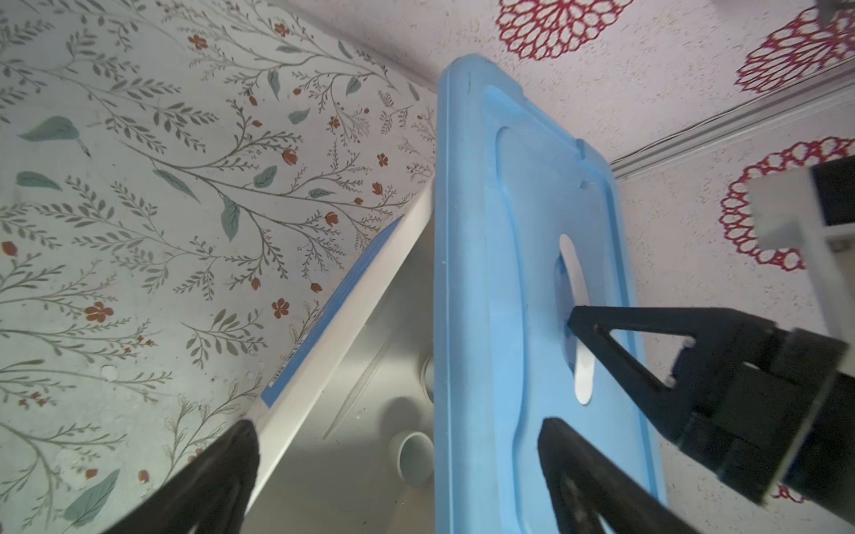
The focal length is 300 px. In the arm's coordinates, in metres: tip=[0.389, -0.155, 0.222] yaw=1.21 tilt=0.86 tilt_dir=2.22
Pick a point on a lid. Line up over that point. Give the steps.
Lid: pixel (523, 182)
Spot straight below the gripper: (273, 374)
Error right in the image: about 0.121 m
Error up in the image: about 0.127 m
Image right, in the arm's axes = (cos(yaw), sin(yaw)) = (cos(1.21), sin(1.21)) = (0.353, 0.936)
Image up, in the arm's axes = (-sin(yaw), cos(yaw)) = (-0.936, 0.353)
Move = error right * image right + error up * image up = 0.121 * (0.353, 0.936) + 0.127 * (-0.936, 0.353) = (-0.076, 0.158) m
New position = tip + move = (0.389, -0.155) + (-0.076, 0.158) = (0.313, 0.003) m
Distance to move = sqrt((-0.076)^2 + 0.158^2) = 0.175 m
Already lined up (within 0.02 m)? 0.175 >= 0.02, so no
